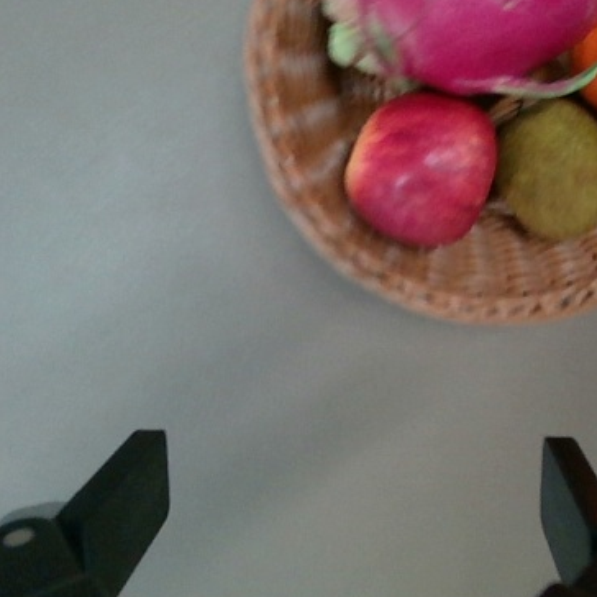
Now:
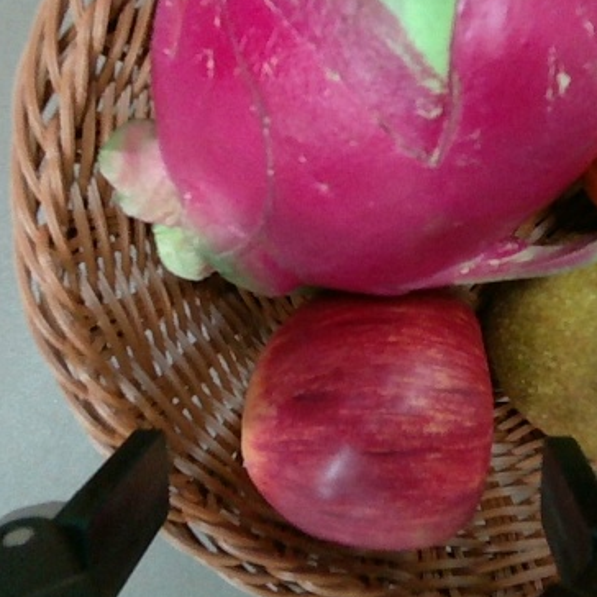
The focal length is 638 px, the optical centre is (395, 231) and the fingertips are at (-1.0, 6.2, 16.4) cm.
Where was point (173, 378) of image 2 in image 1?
[312, 128]
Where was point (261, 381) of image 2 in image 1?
[373, 125]
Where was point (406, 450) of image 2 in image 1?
[448, 171]
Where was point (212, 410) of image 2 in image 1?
[327, 152]
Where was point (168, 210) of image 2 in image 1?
[348, 16]
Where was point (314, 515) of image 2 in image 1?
[387, 203]
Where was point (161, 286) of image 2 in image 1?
[315, 71]
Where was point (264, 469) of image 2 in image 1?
[365, 173]
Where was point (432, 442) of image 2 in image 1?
[462, 170]
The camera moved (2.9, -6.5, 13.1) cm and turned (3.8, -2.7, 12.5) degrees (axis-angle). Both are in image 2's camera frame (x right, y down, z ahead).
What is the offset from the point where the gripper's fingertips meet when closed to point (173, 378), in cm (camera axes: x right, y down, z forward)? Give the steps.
Same point in image 1: (312, 128)
Lens distortion: small
With the camera's turn undone = (312, 128) rotated by (-3.8, 2.7, -12.5) degrees = (327, 188)
Parallax in y = 188 - 378 = -190 px
Pixels from centre = 188 - 231 = -43 px
Depth = (focal length * move down - pixels from centre * move ahead) / parallax = (638 * (-6.5) - (-43) * 13.1) / (-190) = (-4147 - (-563.3)) / (-190) = -3583.7 / (-190) = 18.9 cm
Right of the camera = (x - centre x) * depth / focal length = (173 - 395) * 18.9 / 638 = -6.6 cm
Down from the camera = (y - centre y) * depth / focal length = (378 - 231) * 18.9 / 638 = 4.4 cm
From the fingertips = (right, down, depth) - fingertips = (-6.6, 4.4, 18.9) - (-1.0, 6.2, 16.4) = (-5.6, -1.8, 2.5) cm
Would closing now pinch that exact spot? no
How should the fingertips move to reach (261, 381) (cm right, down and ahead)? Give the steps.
Same point in image 1: (373, 125)
Lens distortion: small
With the camera's turn undone = (373, 125) rotated by (-3.8, 2.7, -12.5) degrees = (385, 172)
Parallax in y = 172 - 381 = -209 px
Pixels from centre = 172 - 231 = -59 px
Depth = (focal length * move down - pixels from centre * move ahead) / parallax = (638 * (-6.5) - (-59) * 13.1) / (-209) = (-4147 - (-772.9)) / (-209) = -3374.1 / (-209) = 16.1 cm
Right of the camera = (x - centre x) * depth / focal length = (261 - 395) * 16.1 / 638 = -3.4 cm
Down from the camera = (y - centre y) * depth / focal length = (381 - 231) * 16.1 / 638 = 3.8 cm
From the fingertips = (right, down, depth) - fingertips = (-3.4, 3.8, 16.1) - (-1.0, 6.2, 16.4) = (-2.4, -2.4, -0.3) cm
Would closing now pinch that exact spot? no
